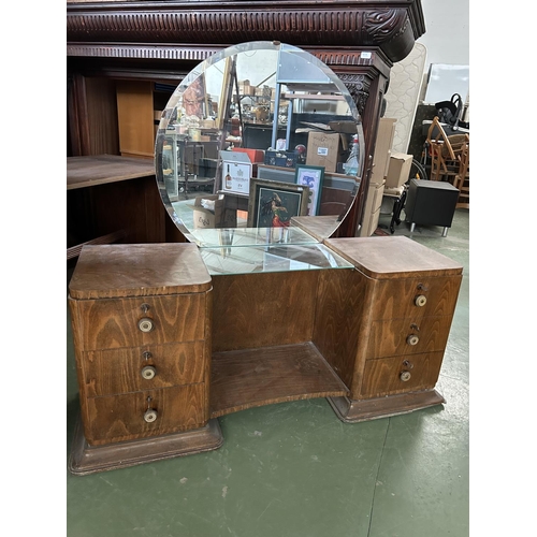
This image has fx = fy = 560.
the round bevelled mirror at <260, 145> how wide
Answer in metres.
About 0.776 m, judging by the image.

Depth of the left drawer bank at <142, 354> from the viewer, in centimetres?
177.8 cm from the camera.

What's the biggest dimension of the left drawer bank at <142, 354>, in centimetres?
Roughly 69.8 cm.

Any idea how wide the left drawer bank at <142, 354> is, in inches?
Best guess: 16.9 in.

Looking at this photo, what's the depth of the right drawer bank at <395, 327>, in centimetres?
Estimated at 206.7 cm.

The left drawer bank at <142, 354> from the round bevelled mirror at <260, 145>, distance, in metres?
About 0.886 m, straight-line.

